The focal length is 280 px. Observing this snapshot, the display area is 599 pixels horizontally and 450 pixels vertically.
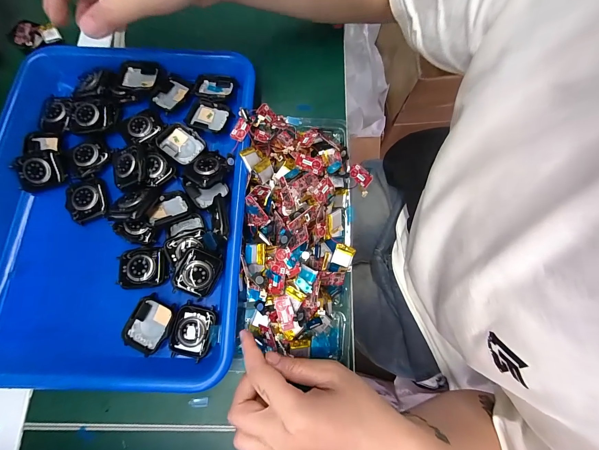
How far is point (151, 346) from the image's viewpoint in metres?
0.238

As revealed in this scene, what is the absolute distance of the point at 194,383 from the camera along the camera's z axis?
0.217 meters

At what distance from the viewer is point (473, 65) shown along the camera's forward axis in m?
0.233

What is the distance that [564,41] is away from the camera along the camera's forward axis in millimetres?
172

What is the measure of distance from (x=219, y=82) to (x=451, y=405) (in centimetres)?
41.7

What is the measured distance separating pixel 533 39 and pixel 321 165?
17.9 centimetres

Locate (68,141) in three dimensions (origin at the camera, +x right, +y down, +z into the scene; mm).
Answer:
(-240, -86, 287)

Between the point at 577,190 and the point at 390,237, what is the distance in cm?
27.7

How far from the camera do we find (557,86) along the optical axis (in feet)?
0.587

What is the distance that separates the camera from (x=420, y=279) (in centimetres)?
33.8

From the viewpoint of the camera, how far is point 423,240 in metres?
0.312

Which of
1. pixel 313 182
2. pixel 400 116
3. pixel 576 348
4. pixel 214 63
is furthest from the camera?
pixel 400 116

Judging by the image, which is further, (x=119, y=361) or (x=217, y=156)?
(x=217, y=156)

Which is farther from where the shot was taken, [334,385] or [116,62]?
[116,62]

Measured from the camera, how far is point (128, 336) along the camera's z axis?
238 mm

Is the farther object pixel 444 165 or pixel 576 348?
pixel 444 165

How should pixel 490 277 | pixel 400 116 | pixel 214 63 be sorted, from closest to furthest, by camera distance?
1. pixel 490 277
2. pixel 214 63
3. pixel 400 116

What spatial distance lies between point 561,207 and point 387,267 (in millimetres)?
265

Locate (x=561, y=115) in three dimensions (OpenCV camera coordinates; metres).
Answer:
(0.168, -0.070, 0.177)

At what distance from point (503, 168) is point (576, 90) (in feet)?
0.189

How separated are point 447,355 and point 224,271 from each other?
313 millimetres

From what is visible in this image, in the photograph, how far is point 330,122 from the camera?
312mm

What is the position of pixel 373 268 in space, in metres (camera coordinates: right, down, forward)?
(0.113, 0.066, 0.420)
